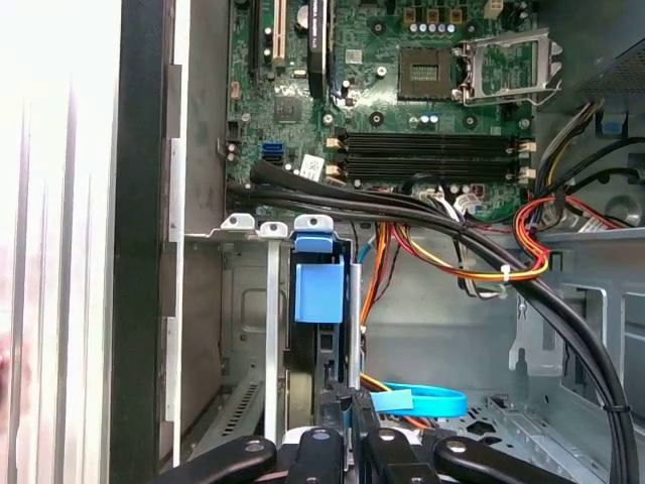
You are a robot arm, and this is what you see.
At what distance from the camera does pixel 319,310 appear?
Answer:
Roughly 179 millimetres
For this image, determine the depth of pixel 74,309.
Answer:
Roughly 341 millimetres
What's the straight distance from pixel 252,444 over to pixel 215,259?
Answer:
Roughly 218 millimetres
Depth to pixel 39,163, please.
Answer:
Roughly 342 millimetres
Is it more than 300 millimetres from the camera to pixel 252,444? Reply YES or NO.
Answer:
NO
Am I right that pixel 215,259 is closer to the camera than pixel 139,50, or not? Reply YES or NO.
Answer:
NO
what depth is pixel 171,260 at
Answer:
Roughly 170 millimetres
